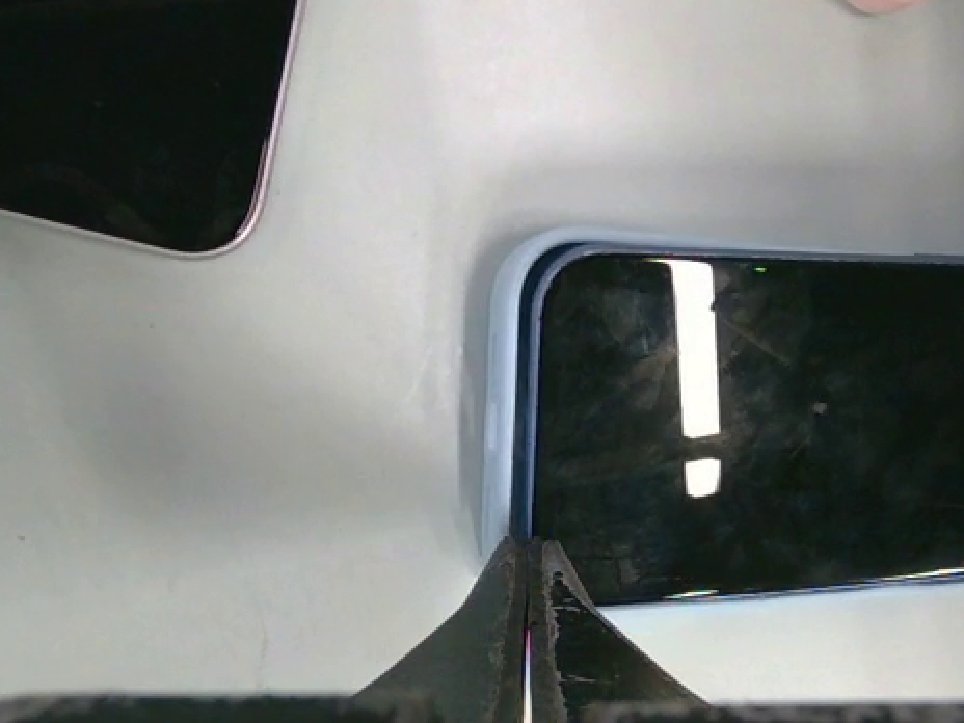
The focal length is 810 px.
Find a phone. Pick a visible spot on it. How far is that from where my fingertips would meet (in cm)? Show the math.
Where the fingertips would meet: pixel (528, 564), depth: about 14.9 cm
Phone: pixel (742, 420), depth: about 15.8 cm
Ahead = object depth - fingertip depth = 15.8 - 14.9 = 0.9 cm
Right of the fingertips: about 4.1 cm
Down from the fingertips: about -2.7 cm
Straight-line distance = sqrt(ahead^2 + right^2 + down^2) = sqrt(0.9^2 + 4.1^2 + (-2.7)^2) = 5.0 cm
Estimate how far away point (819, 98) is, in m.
0.17
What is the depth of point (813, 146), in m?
0.17
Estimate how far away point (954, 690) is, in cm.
21.8
